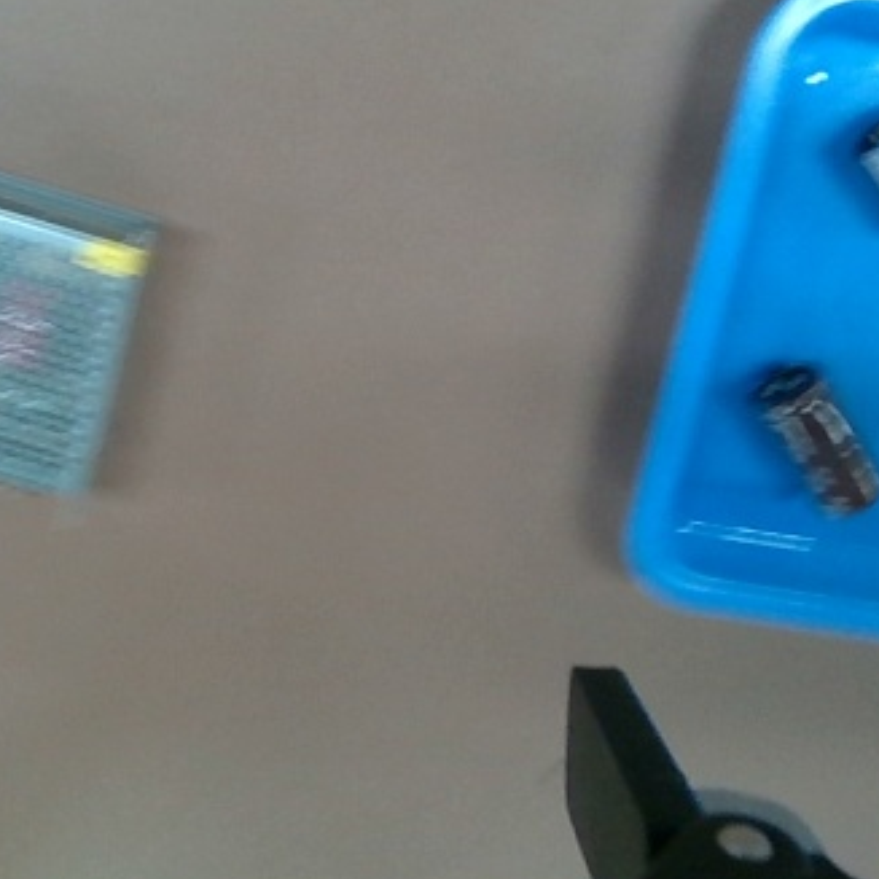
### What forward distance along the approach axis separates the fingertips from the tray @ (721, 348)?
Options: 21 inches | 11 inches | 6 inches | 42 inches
11 inches

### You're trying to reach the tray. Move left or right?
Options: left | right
right

